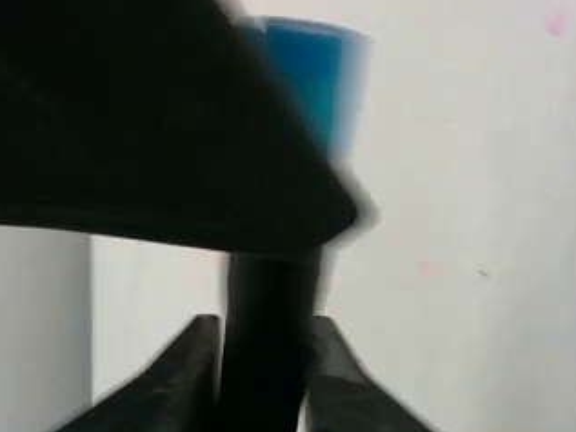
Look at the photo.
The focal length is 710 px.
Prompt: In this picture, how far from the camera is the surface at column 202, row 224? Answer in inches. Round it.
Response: 4 in or so.

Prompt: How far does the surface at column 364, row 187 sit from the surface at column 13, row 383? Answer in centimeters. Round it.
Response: That's roughly 42 cm.

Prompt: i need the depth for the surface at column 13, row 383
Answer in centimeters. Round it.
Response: About 61 cm.

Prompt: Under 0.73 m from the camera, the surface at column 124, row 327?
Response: yes

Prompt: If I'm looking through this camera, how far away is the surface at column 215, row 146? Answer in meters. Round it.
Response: Roughly 0.09 m from the viewpoint.

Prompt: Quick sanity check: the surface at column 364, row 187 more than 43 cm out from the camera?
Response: no

